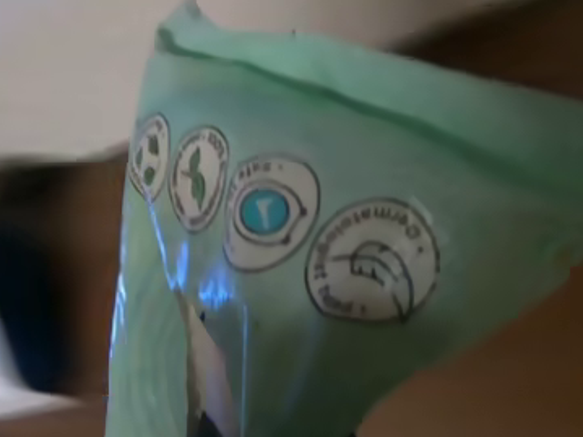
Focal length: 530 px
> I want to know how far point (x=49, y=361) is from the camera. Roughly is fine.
about 29 centimetres
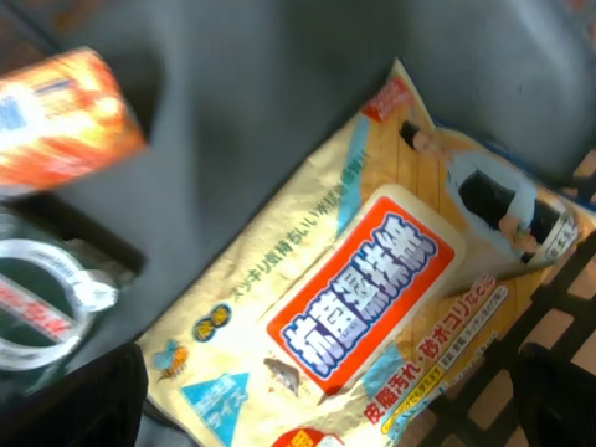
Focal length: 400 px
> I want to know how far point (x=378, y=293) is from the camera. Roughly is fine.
about 18 centimetres
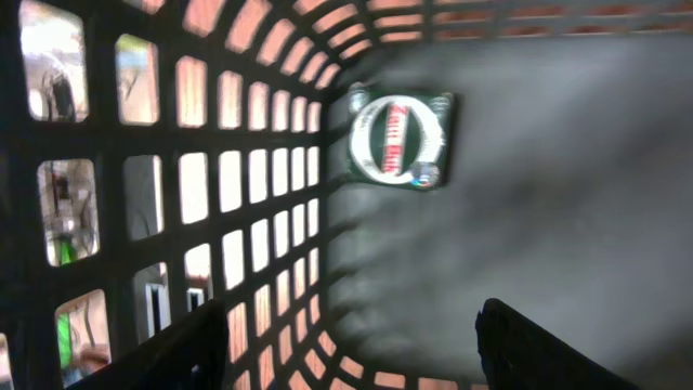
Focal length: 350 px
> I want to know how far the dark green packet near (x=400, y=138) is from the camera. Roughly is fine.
about 22 centimetres
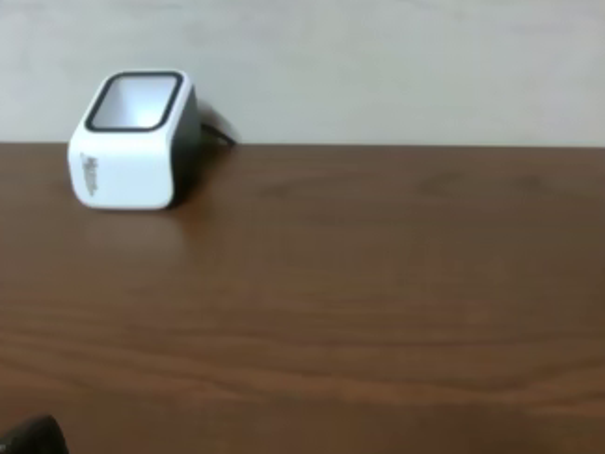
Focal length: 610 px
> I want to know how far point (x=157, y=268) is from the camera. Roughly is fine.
about 44 centimetres
